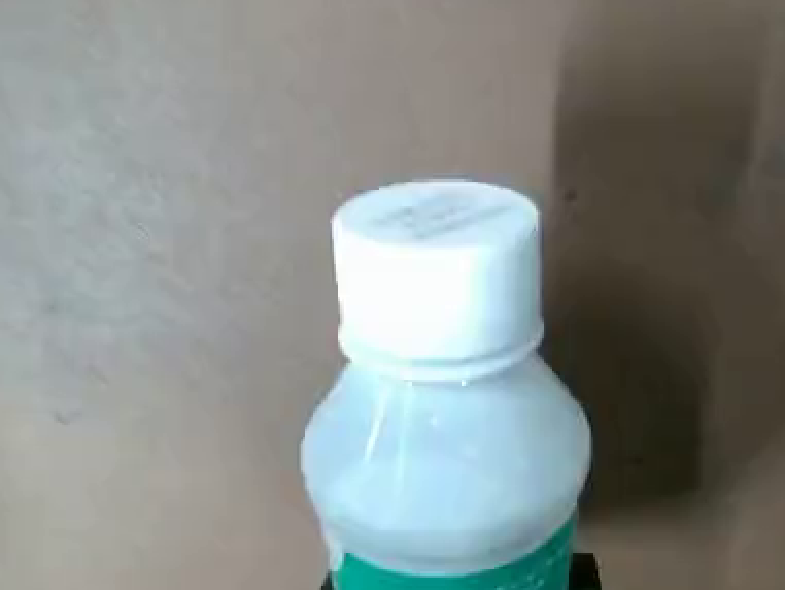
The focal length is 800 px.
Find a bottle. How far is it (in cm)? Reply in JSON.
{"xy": [444, 448], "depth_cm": 10.4}
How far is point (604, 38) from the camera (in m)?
0.141
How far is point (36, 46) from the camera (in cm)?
14.9
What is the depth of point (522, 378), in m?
0.109
